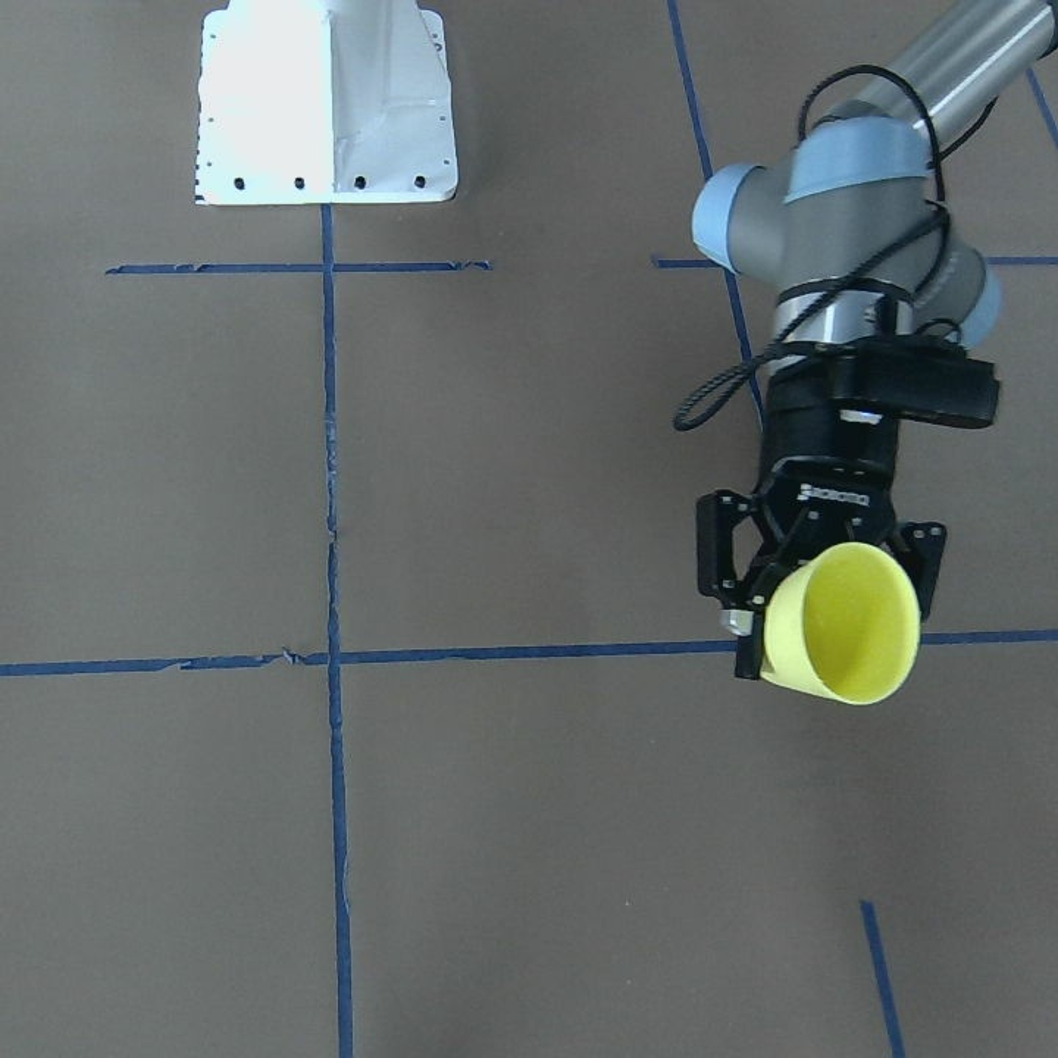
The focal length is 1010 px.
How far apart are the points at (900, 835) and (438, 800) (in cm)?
36.2
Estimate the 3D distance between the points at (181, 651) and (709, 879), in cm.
45.2
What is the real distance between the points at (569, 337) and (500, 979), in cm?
57.1
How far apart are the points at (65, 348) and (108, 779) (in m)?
0.406
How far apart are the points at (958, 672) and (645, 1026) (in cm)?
39.5
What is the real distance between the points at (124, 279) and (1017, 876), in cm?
92.3
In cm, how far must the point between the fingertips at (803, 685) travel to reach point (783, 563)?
7.2
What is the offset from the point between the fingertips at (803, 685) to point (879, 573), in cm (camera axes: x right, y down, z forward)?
3.1, -6.5, -2.8
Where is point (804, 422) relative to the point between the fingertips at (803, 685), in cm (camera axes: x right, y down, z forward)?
-0.4, -14.9, -1.1
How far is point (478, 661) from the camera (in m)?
0.838
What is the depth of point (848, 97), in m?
0.753
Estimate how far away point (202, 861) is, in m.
0.767
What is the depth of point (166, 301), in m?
0.973
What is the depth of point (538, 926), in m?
0.756
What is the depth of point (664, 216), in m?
1.052
